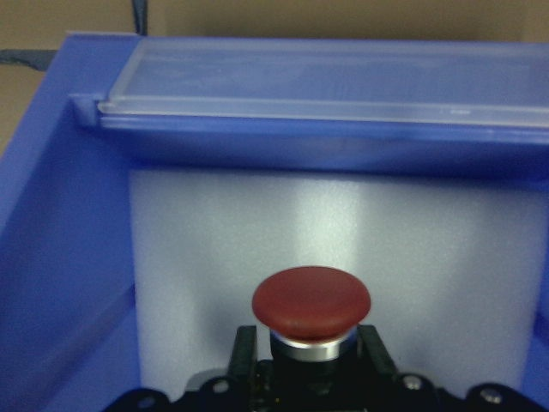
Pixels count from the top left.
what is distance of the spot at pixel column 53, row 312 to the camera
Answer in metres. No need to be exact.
0.13 m.

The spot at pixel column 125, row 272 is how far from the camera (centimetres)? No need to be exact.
18 cm.

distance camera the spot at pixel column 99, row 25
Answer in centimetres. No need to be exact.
19 cm.

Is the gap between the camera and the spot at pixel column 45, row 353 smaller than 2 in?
Nope.

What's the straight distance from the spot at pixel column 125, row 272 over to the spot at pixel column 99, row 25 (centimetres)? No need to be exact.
12 cm.

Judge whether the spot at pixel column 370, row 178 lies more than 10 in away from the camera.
Nope.

